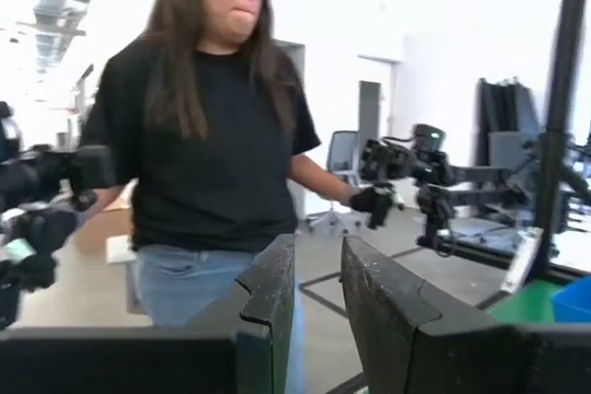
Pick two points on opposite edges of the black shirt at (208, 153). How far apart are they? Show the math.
Physical size ≈ 41.4 cm
Edges: (81, 136), (290, 165)
Size in the image = √((290 - 81)² + (165 - 136)²) = 211 px
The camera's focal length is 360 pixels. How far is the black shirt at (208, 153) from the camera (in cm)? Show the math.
Depth = focal length × physical size / size in the image = 360 × 41.4 / 211 = 70.6 cm
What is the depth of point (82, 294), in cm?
269.8
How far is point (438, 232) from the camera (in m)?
0.910
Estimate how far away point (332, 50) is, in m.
4.521
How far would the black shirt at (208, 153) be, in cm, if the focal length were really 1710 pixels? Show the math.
Depth = focal length × physical size / size in the image = 1710 × 41.4 / 211 = 335.5 cm
